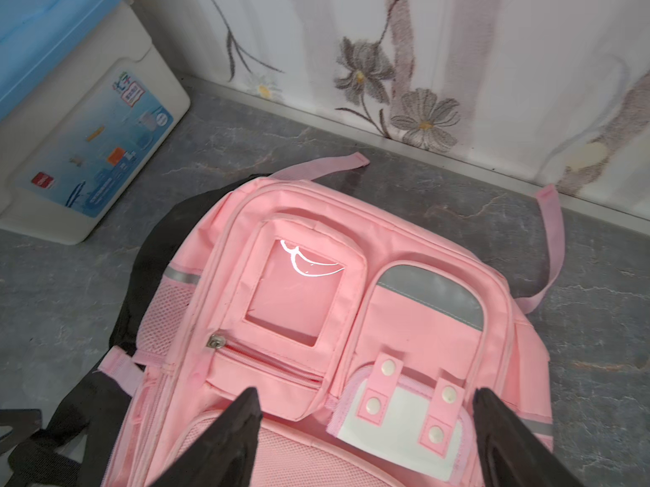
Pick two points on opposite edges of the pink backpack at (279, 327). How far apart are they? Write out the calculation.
Actual size ≈ 37.3 cm
Endpoints: (140, 327), (532, 327)
Size in pixels = 532 - 140 = 392 px
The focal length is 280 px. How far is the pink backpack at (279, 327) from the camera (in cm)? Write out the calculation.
Depth = focal length × actual size / size in pixels = 280 × 37.3 / 392 = 26.6 cm
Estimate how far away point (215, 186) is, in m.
0.439
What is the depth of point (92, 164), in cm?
37.4
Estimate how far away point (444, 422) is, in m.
0.236
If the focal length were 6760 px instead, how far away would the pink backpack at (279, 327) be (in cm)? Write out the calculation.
Depth = focal length × actual size / size in pixels = 6760 × 37.3 / 392 = 643.2 cm
